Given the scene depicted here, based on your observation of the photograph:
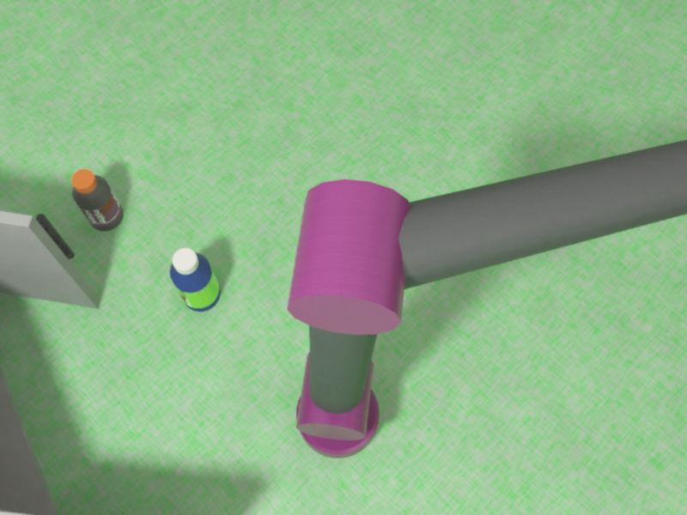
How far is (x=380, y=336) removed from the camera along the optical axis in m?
1.127

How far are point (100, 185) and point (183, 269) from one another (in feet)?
0.620

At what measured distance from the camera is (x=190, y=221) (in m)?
1.201

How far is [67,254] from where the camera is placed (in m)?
1.085

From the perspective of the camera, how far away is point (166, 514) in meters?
1.041

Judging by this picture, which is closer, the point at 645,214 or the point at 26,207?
the point at 645,214

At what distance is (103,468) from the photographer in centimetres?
106.5

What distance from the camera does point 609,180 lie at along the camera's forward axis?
2.133ft

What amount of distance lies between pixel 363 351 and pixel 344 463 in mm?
380

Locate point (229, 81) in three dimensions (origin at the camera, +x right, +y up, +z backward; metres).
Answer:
(-0.175, 0.272, -1.295)

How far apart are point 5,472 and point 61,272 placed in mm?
261

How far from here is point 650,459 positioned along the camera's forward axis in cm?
105.5

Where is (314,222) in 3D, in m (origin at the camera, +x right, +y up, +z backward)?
(-0.020, 0.024, -0.580)

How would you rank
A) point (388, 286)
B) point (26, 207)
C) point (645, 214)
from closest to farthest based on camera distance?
point (388, 286) → point (645, 214) → point (26, 207)

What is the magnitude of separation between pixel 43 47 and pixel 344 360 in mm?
872

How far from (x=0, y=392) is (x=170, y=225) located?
0.316m

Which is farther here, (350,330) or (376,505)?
(376,505)

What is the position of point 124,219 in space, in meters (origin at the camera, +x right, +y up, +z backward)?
(-0.313, 0.055, -1.204)

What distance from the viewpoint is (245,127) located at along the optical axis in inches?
49.66

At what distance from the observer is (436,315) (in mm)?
1137

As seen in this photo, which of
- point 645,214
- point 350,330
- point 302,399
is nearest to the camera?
point 350,330

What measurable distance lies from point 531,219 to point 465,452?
522mm
